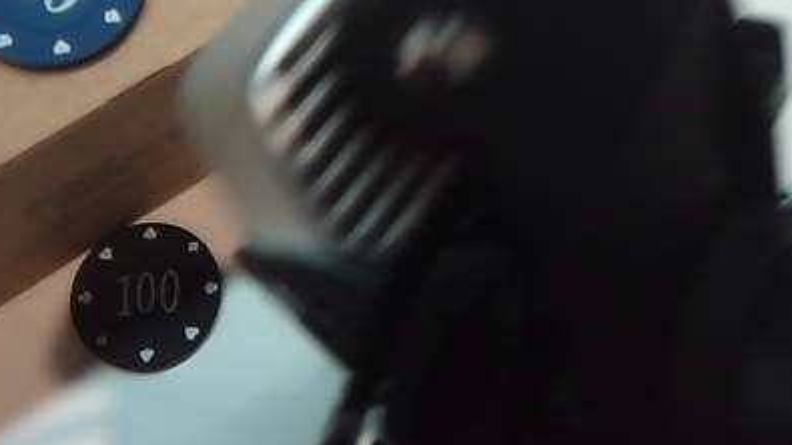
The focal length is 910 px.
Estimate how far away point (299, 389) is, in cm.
24.0
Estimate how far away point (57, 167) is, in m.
0.20
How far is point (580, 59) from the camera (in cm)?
9.2
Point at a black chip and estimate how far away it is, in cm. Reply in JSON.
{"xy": [147, 287], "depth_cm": 24.5}
